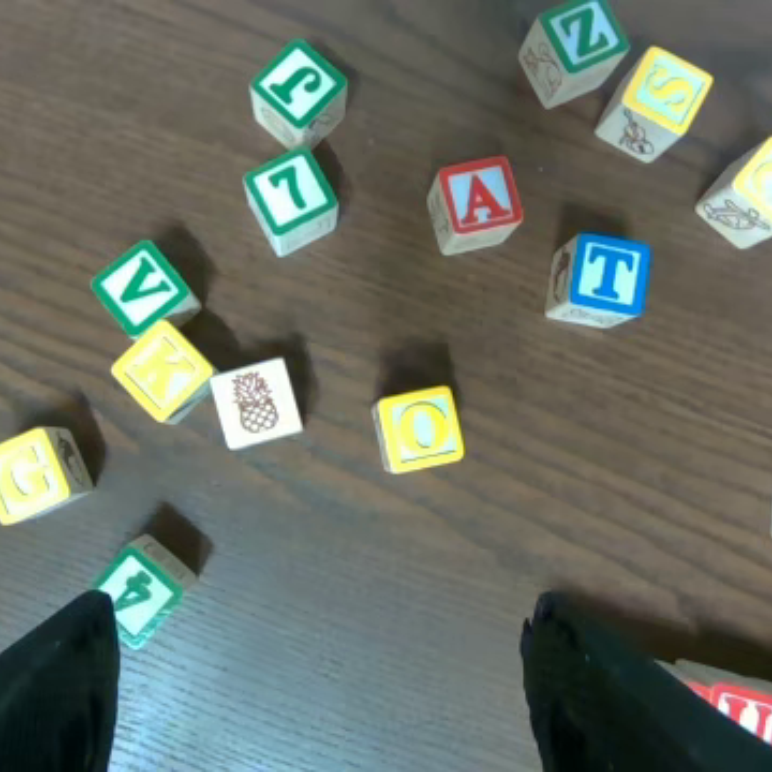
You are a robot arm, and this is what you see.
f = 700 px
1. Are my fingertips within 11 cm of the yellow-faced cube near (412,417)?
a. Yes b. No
b. No
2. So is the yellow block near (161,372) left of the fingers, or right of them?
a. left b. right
a. left
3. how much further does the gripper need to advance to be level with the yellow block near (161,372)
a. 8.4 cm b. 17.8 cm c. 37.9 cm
b. 17.8 cm
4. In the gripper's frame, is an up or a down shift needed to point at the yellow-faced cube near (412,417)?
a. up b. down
b. down
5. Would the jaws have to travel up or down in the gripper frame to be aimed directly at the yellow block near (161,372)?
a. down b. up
a. down
